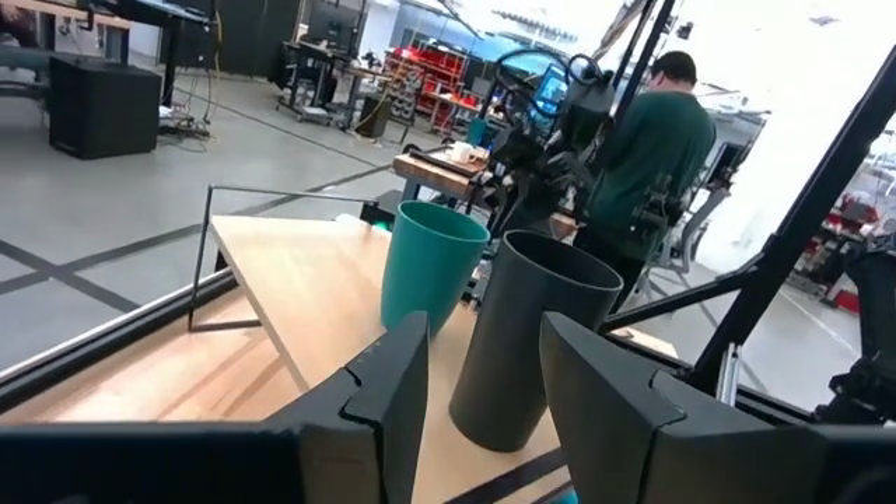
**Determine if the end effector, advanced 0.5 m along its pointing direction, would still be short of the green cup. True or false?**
False.

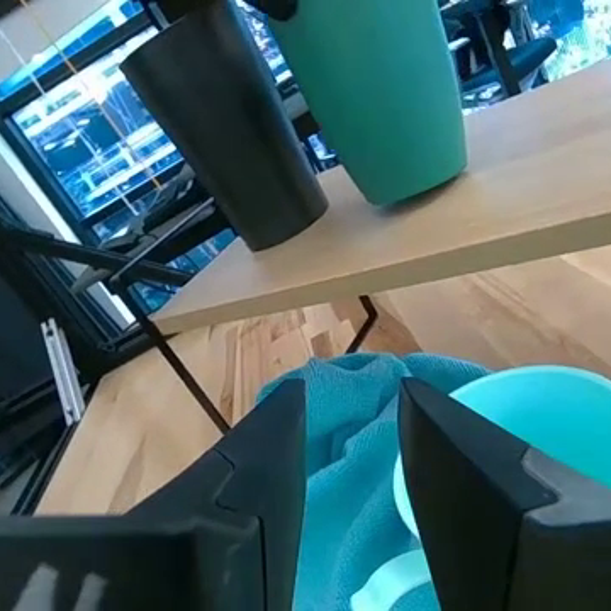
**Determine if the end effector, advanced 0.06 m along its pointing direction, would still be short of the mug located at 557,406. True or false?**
True.

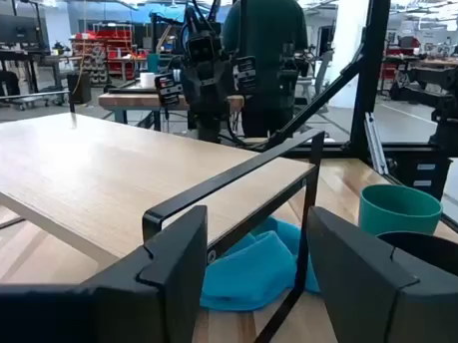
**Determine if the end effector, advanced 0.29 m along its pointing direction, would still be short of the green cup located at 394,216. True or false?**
False.

